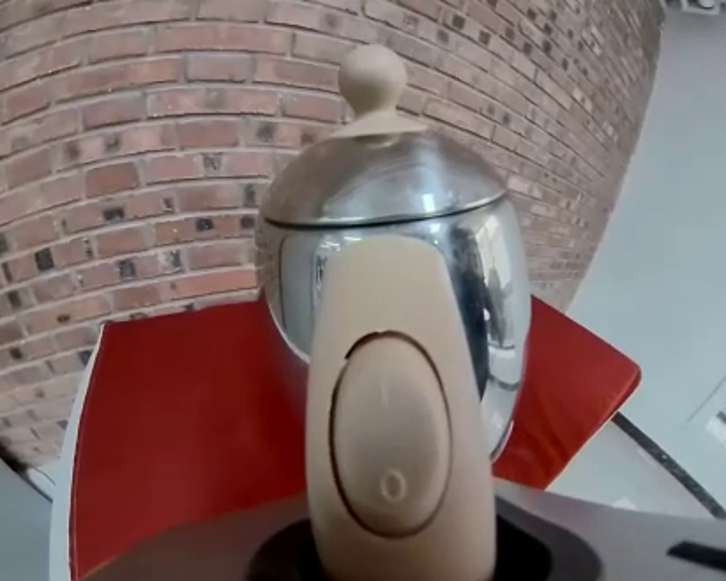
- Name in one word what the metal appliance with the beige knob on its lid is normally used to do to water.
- Boil
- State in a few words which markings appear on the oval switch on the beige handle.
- A line and a circle
- Is the camera closer to the spot at (571, 216) than to the steel kettle at pixel (393, 249)? True or false?
- False.
- I'd like the distance from the camera to the spot at (221, 472).
- Around 257 mm.
- Checking: how far is the spot at (615, 451) from my camera right now?
- Around 897 mm.
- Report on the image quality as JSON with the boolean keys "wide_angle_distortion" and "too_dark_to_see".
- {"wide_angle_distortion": true, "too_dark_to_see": false}
